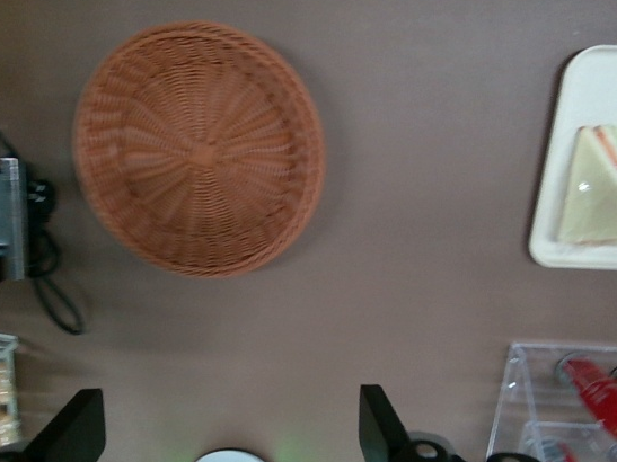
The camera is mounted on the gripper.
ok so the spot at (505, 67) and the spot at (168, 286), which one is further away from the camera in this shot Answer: spot at (168, 286)
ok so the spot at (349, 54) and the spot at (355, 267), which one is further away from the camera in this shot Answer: spot at (355, 267)
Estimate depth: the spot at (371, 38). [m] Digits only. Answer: 0.513
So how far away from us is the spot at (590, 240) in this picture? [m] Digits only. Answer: 0.573
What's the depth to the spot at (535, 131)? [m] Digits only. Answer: 0.539
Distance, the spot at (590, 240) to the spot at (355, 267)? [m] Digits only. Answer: 0.303
